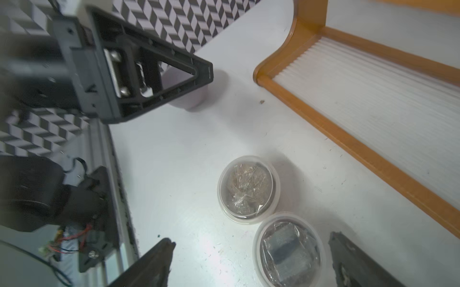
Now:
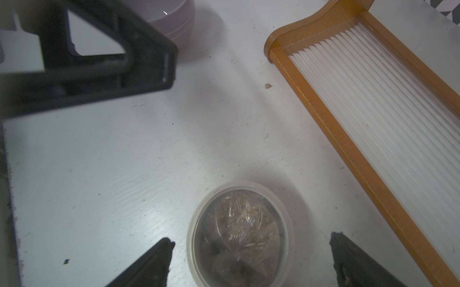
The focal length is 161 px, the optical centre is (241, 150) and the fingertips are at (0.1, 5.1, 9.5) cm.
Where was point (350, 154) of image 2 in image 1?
[323, 125]
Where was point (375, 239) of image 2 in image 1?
[363, 183]
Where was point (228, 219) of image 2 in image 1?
[237, 176]
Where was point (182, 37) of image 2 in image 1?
[203, 92]
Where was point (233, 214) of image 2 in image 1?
[240, 173]
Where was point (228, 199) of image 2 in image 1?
[236, 166]
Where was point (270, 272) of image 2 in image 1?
[265, 199]
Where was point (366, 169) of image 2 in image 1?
[338, 132]
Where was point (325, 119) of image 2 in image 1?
[302, 108]
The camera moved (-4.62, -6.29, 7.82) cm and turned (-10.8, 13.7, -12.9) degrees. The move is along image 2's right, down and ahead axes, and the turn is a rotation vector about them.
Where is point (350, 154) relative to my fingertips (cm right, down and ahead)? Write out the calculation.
Match in image 1: (323, 125)
Lens distortion: small
Without the rotation = (323, 125) rotated by (10.8, -13.7, 12.9) degrees = (288, 111)
Disparity in x = 288 − 350 = -62 px
Pixels from centre = 288 − 241 = 47 px
Depth = (focal length × move right − pixels from centre × move ahead) / disparity = (161 × (-4.62) − 47 × 7.82) / (-62) = (-743.82 − 367.54) / (-62) = -1111.36 / (-62) = 17.9 cm
Right of the camera = (x − centre x) × depth / focal length = (350 − 241) × 17.9 / 161 = 12.1 cm
Down from the camera = (y − centre y) × depth / focal length = (154 − 150) × 17.9 / 161 = 0.4 cm
From the fingertips = (right, down, depth) − fingertips = (12.1, 0.4, 17.9) − (0.1, 5.1, 9.5) = (12.0, -4.7, 8.4) cm
Is that point where the fingertips would close? no
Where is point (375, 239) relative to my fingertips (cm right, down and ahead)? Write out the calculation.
Match in image 1: (363, 183)
Lens distortion: small
Without the rotation = (363, 183) rotated by (10.8, -13.7, 12.9) degrees = (303, 168)
Disparity in x = 303 − 375 = -72 px
Pixels from centre = 303 − 241 = 62 px
Depth = (focal length × move right − pixels from centre × move ahead) / disparity = (161 × (-4.62) − 62 × 7.82) / (-72) = (-743.82 − 484.84) / (-72) = -1228.66 / (-72) = 17.1 cm
Right of the camera ≈ 14.2 cm
Down from the camera ≈ 8.9 cm
From the fingertips = (right, down, depth) − fingertips = (14.2, 8.9, 17.1) − (0.1, 5.1, 9.5) = (14.1, 3.8, 7.6) cm
Is that point where the fingertips would close? no
